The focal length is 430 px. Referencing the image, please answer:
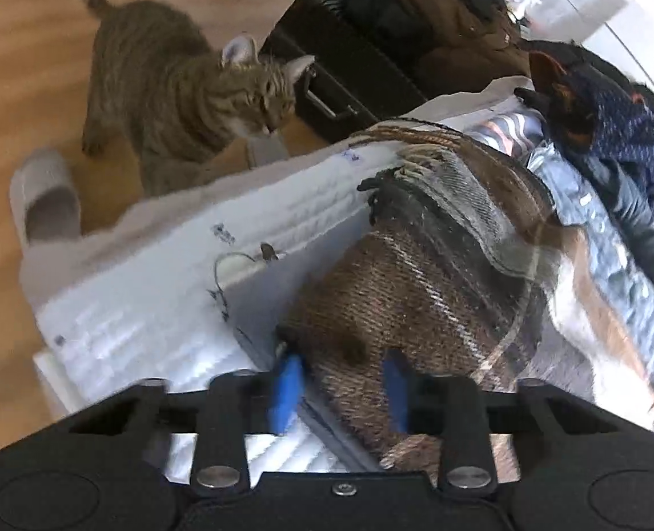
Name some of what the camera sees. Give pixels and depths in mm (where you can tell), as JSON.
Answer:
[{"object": "grey slipper", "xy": [48, 200], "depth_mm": 527}, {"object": "white mattress", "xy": [151, 297], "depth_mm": 178}, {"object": "scarf", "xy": [448, 240]}, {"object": "tabby cat", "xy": [180, 97]}]

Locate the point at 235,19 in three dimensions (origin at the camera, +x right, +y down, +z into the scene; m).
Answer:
(-0.281, -0.733, 1.107)

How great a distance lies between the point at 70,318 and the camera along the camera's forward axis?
164 millimetres

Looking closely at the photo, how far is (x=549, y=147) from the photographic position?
52.0cm

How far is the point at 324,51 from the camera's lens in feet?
2.882

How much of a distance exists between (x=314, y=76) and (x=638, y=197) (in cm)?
73.1

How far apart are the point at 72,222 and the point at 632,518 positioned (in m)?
0.666

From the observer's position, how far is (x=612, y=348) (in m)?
0.351

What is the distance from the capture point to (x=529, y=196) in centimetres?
35.4

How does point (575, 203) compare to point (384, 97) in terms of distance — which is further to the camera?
point (384, 97)

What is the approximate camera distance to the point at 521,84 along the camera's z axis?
2.593 feet

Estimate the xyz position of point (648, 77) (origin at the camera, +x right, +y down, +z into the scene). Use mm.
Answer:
(1370, -795, 1309)

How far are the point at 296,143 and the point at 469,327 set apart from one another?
82.8 cm

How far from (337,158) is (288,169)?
0.049 m

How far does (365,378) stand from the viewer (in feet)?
0.544

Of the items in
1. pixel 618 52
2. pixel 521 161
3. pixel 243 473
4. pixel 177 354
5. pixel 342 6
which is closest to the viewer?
pixel 243 473

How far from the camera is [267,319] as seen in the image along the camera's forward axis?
0.188 meters

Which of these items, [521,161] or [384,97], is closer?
[521,161]
